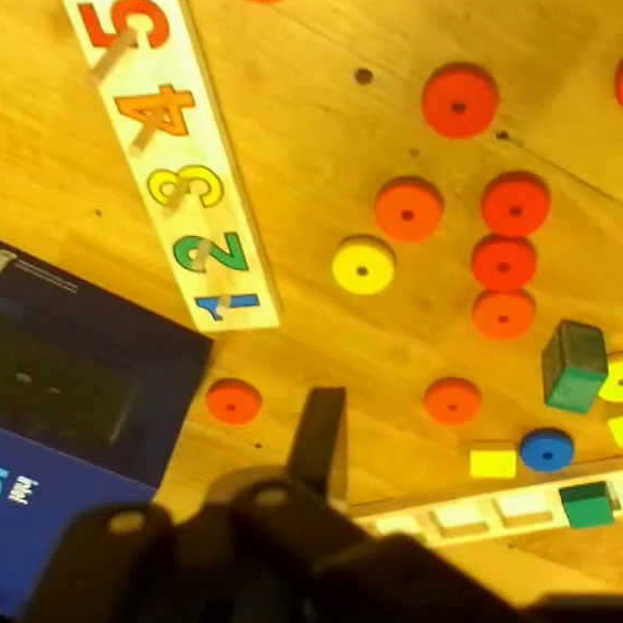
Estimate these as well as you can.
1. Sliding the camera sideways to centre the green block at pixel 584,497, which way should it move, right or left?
Right.
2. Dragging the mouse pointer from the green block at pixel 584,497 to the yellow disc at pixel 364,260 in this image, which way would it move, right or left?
Left.
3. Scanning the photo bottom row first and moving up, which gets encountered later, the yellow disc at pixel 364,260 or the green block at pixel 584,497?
The yellow disc.
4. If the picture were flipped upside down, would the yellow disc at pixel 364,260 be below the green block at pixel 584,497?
Yes.
